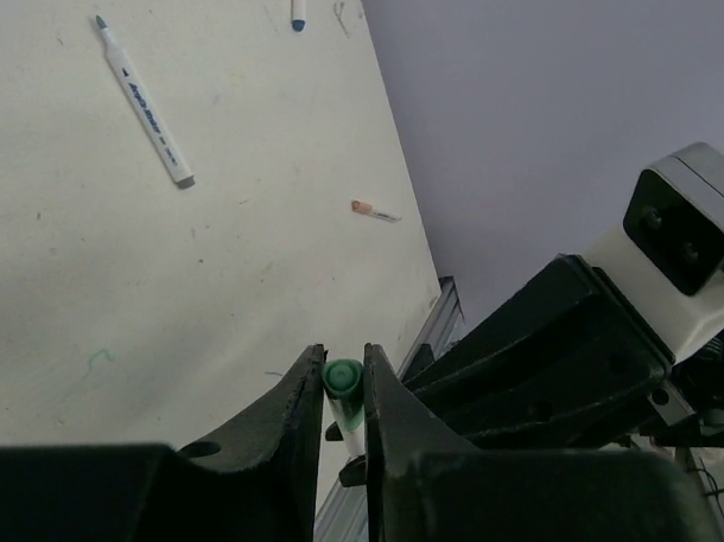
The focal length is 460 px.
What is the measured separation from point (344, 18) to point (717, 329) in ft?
1.902

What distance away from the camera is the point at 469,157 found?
0.732 m

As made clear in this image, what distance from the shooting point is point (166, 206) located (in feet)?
1.026

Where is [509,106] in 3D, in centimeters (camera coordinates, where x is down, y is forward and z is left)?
(-24.6, 68.1, -22.0)

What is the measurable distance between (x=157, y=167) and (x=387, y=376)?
0.864ft

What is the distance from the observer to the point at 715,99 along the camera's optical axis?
584 mm

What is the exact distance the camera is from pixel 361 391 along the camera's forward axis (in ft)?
0.422

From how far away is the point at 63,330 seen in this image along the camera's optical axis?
244 millimetres

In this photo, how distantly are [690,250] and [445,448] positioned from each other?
13.7 centimetres

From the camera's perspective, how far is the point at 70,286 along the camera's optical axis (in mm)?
250

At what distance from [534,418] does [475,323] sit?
691mm

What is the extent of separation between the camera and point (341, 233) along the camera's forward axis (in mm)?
518

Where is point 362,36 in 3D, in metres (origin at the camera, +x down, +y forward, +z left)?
(-0.331, 0.648, -0.001)

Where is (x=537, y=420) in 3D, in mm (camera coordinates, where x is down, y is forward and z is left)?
(57, 173, -66)

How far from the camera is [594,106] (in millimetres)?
640

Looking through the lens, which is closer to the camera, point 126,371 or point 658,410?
point 658,410

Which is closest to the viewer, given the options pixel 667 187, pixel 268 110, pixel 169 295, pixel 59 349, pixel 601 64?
pixel 667 187

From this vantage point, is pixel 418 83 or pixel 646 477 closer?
pixel 646 477

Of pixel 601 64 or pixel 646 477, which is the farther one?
pixel 601 64

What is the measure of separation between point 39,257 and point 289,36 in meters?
0.348

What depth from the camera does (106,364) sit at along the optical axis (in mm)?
261

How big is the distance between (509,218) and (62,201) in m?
0.639

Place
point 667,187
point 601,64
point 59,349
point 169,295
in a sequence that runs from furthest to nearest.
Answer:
point 601,64, point 169,295, point 59,349, point 667,187
